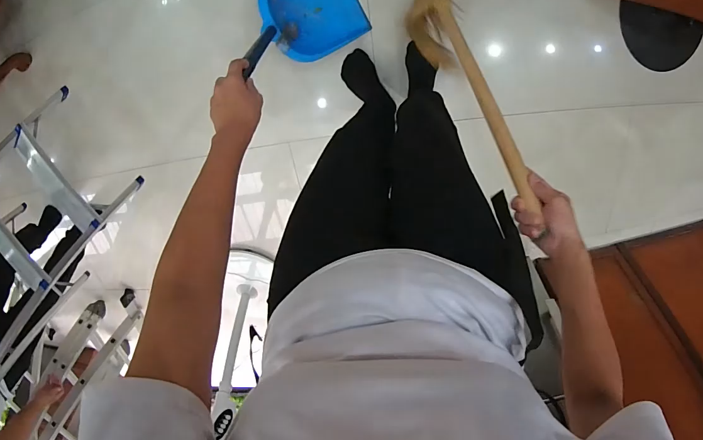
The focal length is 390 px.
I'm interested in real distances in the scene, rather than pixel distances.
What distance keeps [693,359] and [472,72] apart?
3.906 ft

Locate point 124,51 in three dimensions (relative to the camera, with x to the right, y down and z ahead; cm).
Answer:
(-115.3, -75.5, 151.7)

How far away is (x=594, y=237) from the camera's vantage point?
137.1 cm

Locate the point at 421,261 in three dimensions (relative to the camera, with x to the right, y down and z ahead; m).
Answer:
(0.069, 0.041, 0.380)

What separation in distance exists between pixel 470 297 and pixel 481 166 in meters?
0.319

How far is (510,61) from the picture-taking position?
3.163 ft

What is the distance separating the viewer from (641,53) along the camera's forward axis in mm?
843

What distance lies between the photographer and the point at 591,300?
0.388 meters

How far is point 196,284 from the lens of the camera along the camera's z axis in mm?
318

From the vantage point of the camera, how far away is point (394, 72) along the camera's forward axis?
1.040 m

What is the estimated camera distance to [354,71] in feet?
3.346

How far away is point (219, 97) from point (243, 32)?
0.669 meters

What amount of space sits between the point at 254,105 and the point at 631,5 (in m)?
1.103

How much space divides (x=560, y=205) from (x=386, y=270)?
0.248 meters

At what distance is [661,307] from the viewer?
1.015 m

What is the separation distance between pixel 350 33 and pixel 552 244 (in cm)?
78.6

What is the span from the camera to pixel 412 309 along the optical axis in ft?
1.127

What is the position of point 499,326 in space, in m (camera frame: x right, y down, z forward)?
(0.149, 0.114, 0.370)
